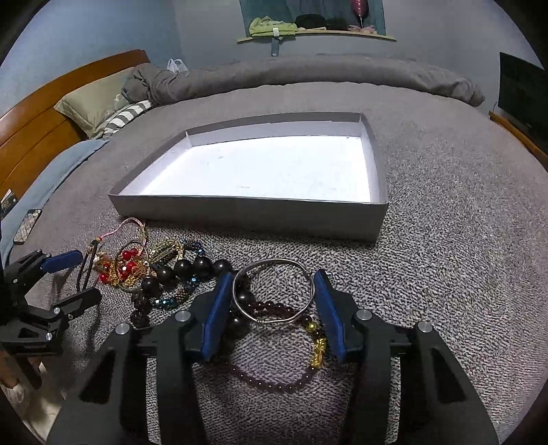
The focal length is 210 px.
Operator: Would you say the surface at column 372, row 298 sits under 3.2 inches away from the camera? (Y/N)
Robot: N
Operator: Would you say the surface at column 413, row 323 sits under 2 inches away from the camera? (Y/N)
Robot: N
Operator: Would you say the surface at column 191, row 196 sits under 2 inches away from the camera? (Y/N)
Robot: N
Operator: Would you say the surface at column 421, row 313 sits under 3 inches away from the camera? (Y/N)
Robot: N
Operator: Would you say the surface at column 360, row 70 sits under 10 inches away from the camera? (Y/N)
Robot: N
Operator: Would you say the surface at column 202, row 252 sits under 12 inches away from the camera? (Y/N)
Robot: Y
